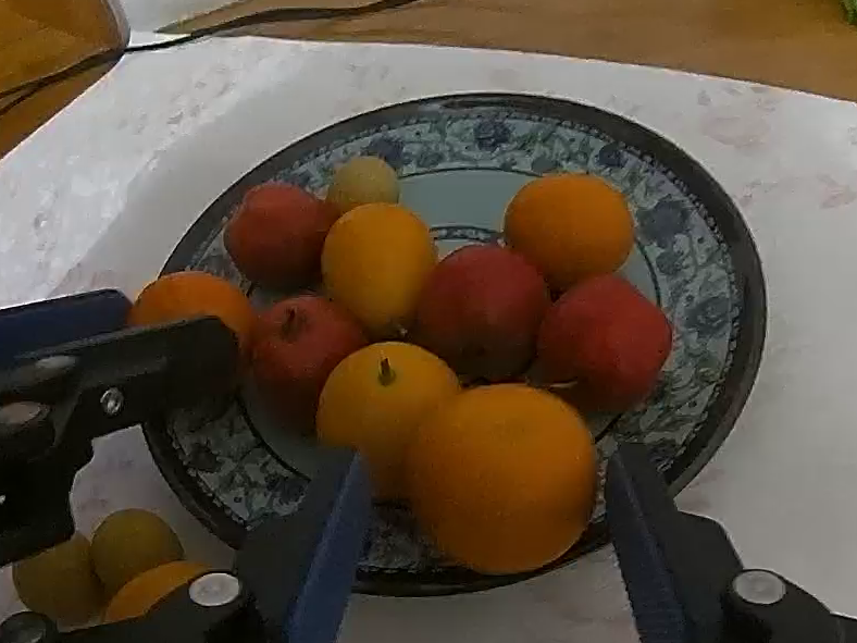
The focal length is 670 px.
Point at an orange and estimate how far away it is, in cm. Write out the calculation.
Pixel: (499, 469)
Endpoints: (407, 479), (596, 479)
Size in pixels = 596 − 407 = 189 px
Actual size ≈ 3.1 cm
Depth = focal length × actual size / size in pixels = 670 × 3.1 / 189 = 11.0 cm
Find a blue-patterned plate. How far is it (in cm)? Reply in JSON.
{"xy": [463, 155], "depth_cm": 23.4}
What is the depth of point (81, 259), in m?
0.24
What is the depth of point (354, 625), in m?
0.14
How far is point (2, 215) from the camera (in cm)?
26.9
